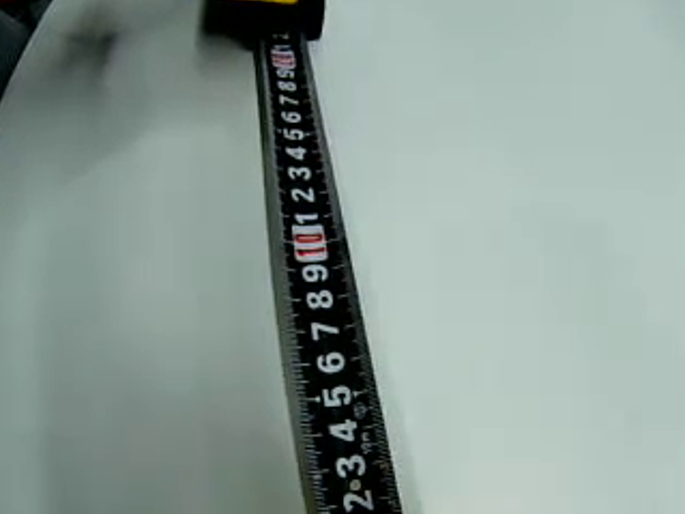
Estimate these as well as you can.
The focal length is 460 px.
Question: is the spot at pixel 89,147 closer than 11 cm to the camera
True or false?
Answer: false

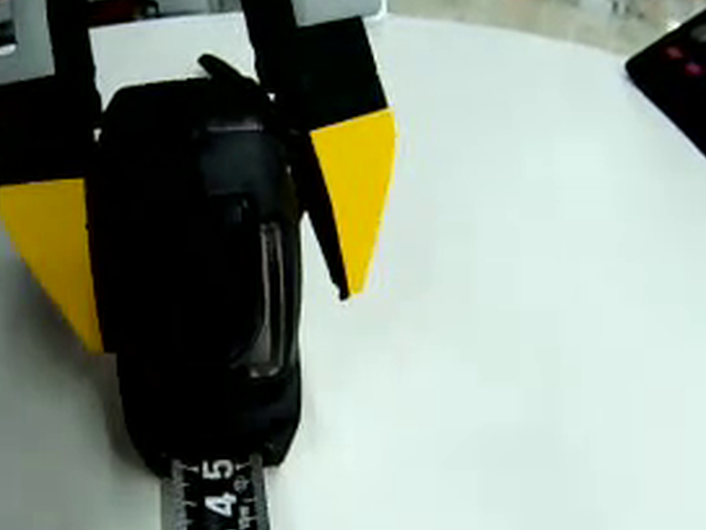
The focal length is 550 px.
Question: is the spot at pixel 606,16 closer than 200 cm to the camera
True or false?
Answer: false

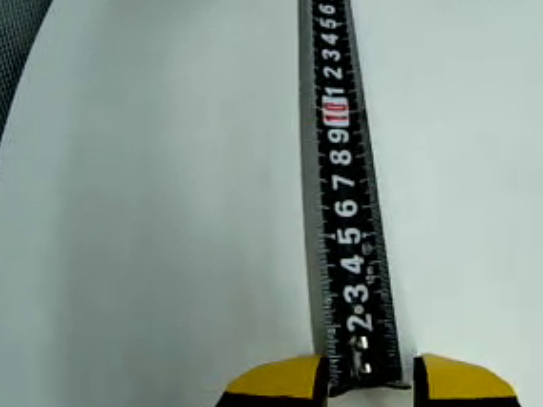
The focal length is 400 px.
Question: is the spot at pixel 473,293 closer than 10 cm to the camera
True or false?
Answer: false

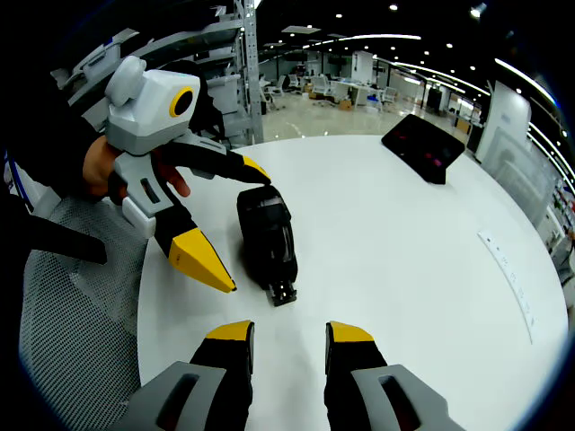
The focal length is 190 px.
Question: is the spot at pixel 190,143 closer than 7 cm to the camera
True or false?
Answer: false

